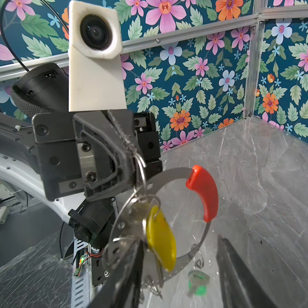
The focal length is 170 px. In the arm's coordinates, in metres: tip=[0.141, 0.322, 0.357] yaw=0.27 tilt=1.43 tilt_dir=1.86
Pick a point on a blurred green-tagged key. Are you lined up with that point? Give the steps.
Blurred green-tagged key: pixel (199, 287)
Where the gripper would land, going straight down: (178, 248)
Gap right in the picture ≈ -0.004 m
Gap up in the picture ≈ 0.092 m, ignoring height (the point only appears below the landing spot because of the viewpoint)
Picture right, in the arm's axes = (cos(yaw), sin(yaw)) = (cos(0.27), sin(0.27)) = (0.964, 0.267)
Picture up, in the arm's axes = (-sin(yaw), cos(yaw)) = (-0.267, 0.964)
Move = gap right × picture right + gap up × picture up = -0.004 × (0.964, 0.267) + 0.092 × (-0.267, 0.964) = (-0.028, 0.088) m
New position = tip + move = (0.141, 0.322) + (-0.028, 0.088) = (0.113, 0.410) m
Distance to move = √((-0.028)² + 0.088²) = 0.092 m
Lined up (within 0.02 m)? 0.092 ≥ 0.02, so no
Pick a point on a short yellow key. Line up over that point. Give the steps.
Short yellow key: pixel (161, 239)
Where the gripper would land, going straight down: (178, 248)
Gap right in the picture ≈ -0.007 m
Gap up in the picture ≈ 0.000 m
Picture right, in the arm's axes = (cos(yaw), sin(yaw)) = (cos(0.27), sin(0.27)) = (0.964, 0.267)
Picture up, in the arm's axes = (-sin(yaw), cos(yaw)) = (-0.267, 0.964)
Move = gap right × picture right + gap up × picture up = -0.007 × (0.964, 0.267) + 0.000 × (-0.267, 0.964) = (-0.007, -0.002) m
New position = tip + move = (0.141, 0.322) + (-0.007, -0.002) = (0.134, 0.320) m
Distance to move = √((-0.007)² + (-0.002)²) = 0.007 m
Already lined up (within 0.02 m)? 0.007 < 0.02, so yes
